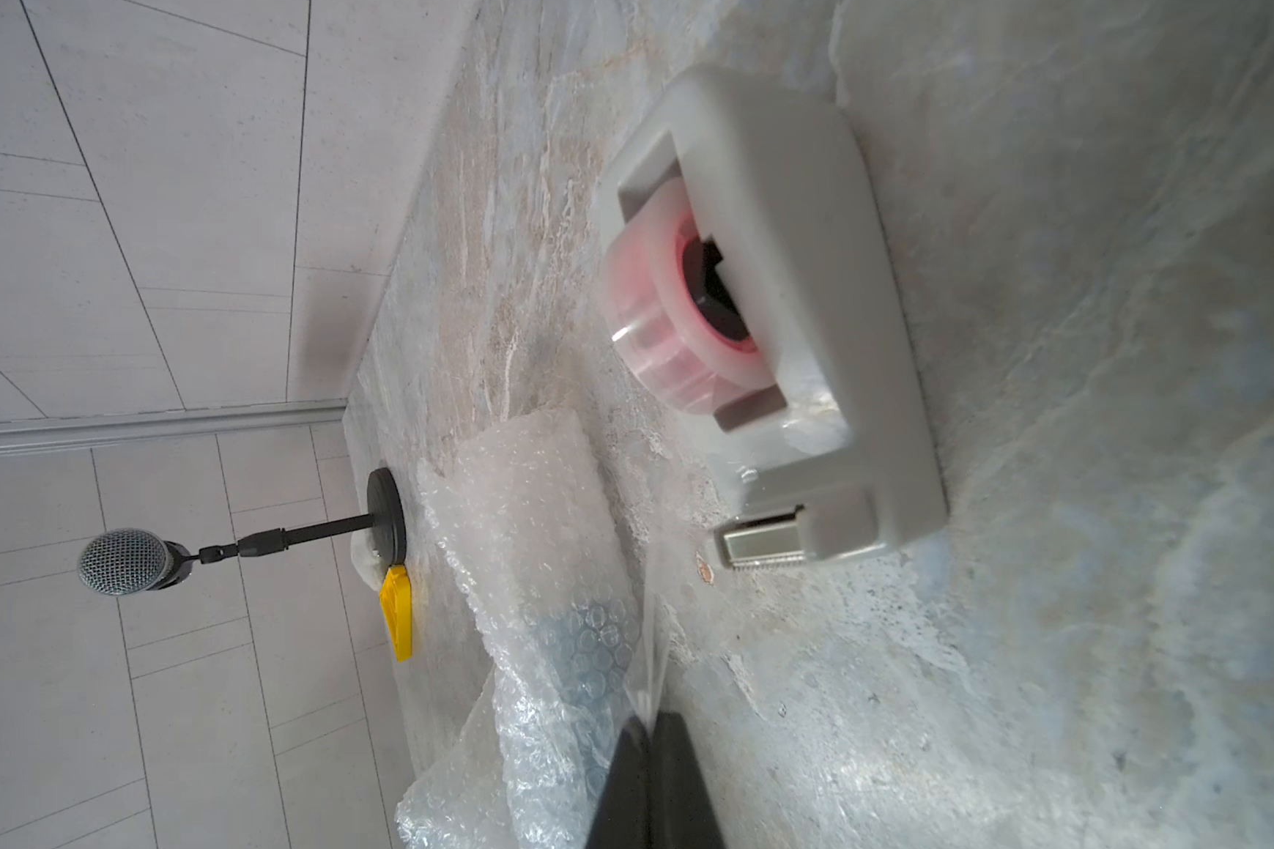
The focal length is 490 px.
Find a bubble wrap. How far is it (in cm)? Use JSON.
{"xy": [519, 509], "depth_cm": 22.2}
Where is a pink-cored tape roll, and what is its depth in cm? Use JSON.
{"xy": [699, 368], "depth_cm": 11.7}
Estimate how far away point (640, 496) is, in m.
0.23
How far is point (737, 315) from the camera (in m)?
0.12
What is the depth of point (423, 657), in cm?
61.0
